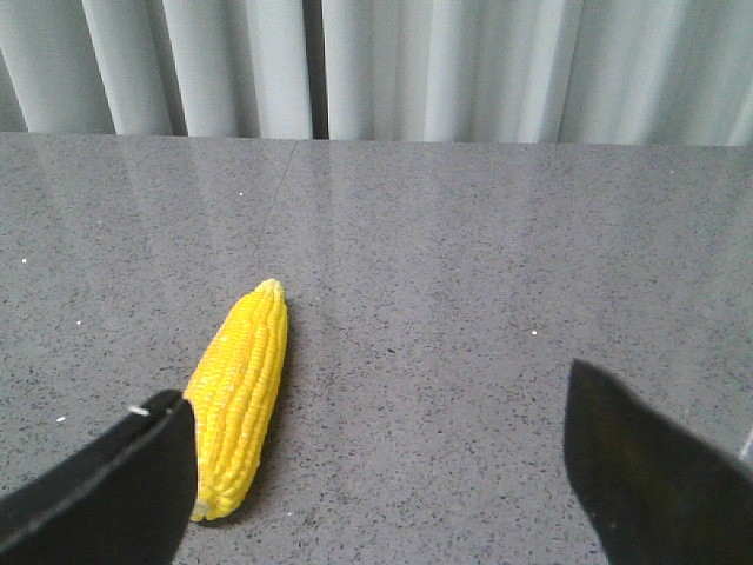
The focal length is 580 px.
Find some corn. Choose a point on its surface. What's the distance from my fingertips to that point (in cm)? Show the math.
Where the fingertips would meet: pixel (387, 428), depth: about 11.7 cm
Corn: pixel (231, 391), depth: about 31.8 cm
Forward = object depth - fingertip depth = 31.8 - 11.7 = 20.1 cm
Right of the fingertips: about -8.1 cm
Down from the fingertips: about 3.5 cm
Total distance = sqrt(forward^2 + right^2 + down^2) = sqrt(20.1^2 + (-8.1)^2 + 3.5^2) = 22.0 cm
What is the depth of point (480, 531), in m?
0.303
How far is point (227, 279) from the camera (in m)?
0.478
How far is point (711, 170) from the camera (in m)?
0.635
